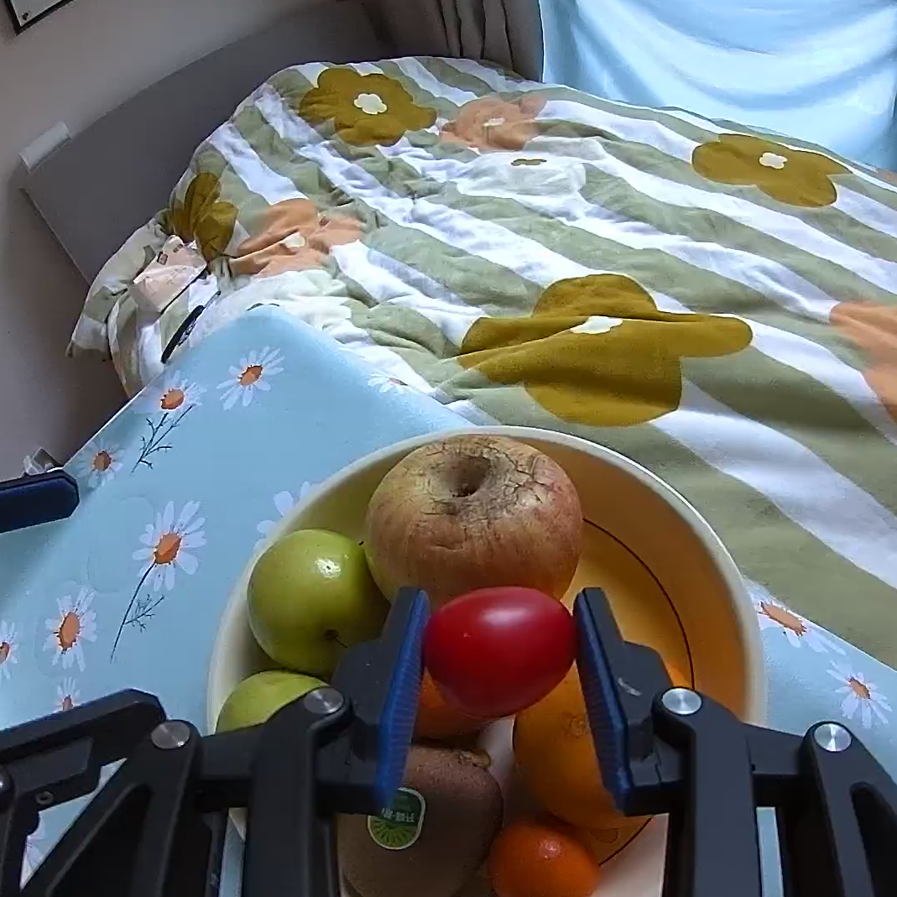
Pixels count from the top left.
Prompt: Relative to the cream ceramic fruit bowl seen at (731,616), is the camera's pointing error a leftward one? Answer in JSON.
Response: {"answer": "yes"}

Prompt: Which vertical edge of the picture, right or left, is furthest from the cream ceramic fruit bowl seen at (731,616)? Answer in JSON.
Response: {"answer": "left"}

